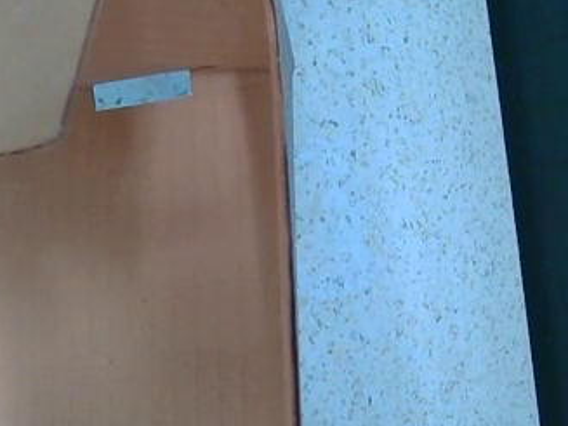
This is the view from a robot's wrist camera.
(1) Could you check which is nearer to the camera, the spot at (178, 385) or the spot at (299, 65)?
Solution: the spot at (178, 385)
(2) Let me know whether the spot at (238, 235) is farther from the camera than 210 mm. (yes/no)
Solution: no
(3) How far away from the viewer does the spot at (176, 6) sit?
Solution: 106 mm
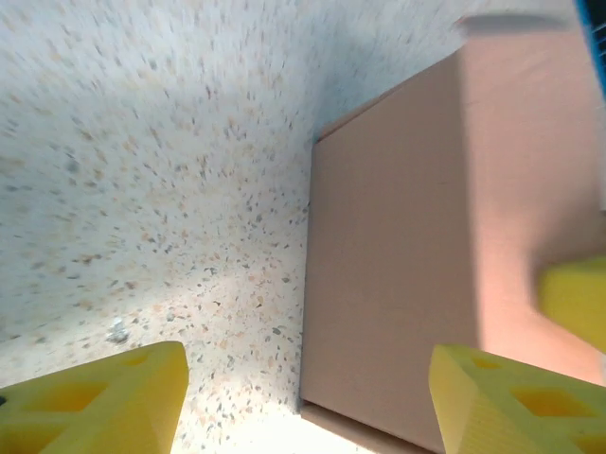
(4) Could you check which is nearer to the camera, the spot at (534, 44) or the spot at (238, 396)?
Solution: the spot at (534, 44)
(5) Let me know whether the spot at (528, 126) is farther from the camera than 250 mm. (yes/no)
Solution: no
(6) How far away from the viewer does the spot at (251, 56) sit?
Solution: 207 mm
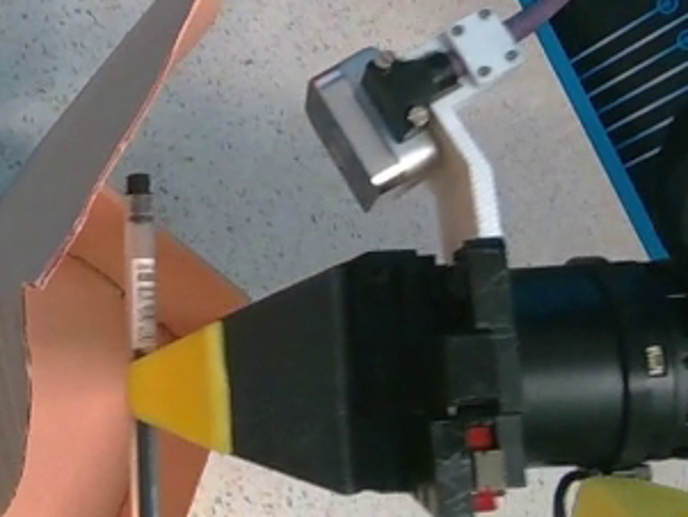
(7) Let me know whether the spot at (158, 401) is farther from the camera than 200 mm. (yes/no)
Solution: yes
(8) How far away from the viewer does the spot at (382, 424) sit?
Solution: 234 mm
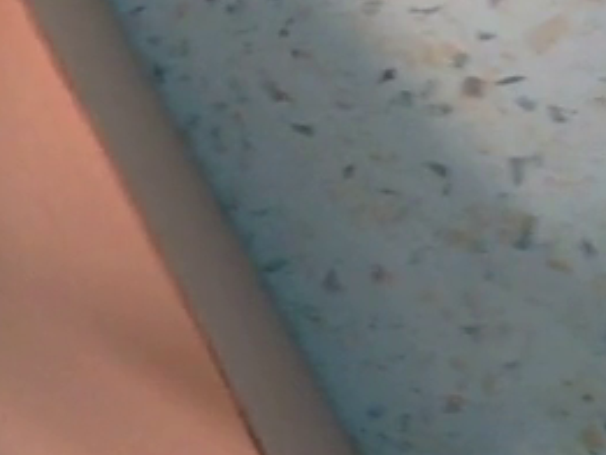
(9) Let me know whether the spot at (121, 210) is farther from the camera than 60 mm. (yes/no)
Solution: yes
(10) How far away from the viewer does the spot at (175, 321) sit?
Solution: 139 mm
